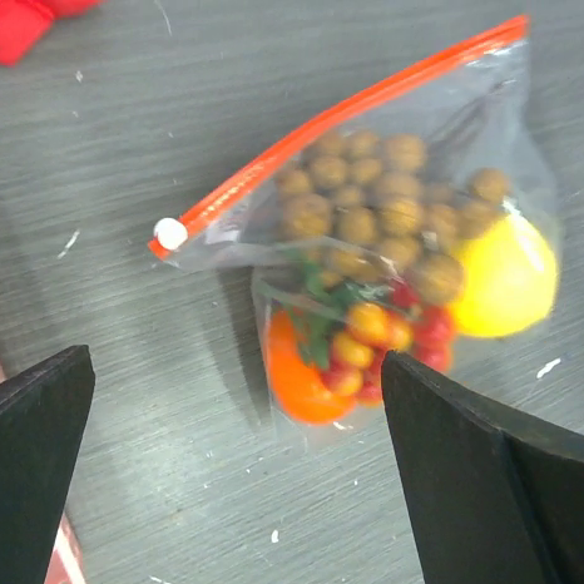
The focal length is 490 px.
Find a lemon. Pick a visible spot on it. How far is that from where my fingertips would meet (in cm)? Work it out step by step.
Where the fingertips would meet: pixel (235, 359), depth: about 14.9 cm
Lemon: pixel (511, 270), depth: about 27.7 cm
Ahead = object depth - fingertip depth = 27.7 - 14.9 = 12.8 cm
Right of the fingertips: about 15.5 cm
Down from the fingertips: about -3.6 cm
Straight-line distance = sqrt(ahead^2 + right^2 + down^2) = sqrt(12.8^2 + 15.5^2 + (-3.6)^2) = 20.4 cm
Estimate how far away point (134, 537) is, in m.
0.350
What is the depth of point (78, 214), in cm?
35.0
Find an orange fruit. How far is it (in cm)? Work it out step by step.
Pixel: (302, 395)
Edge pixels: (263, 335), (331, 421)
Apparent span = sqrt((331 - 263)^2 + (421 - 335)^2) = 110 px
True span: about 7.3 cm
Distance = focal length * true span / apparent span = 490 * 7.3 / 110 = 32.5 cm
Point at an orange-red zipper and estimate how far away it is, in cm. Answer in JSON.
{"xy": [420, 74], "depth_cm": 28.6}
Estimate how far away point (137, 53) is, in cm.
36.9
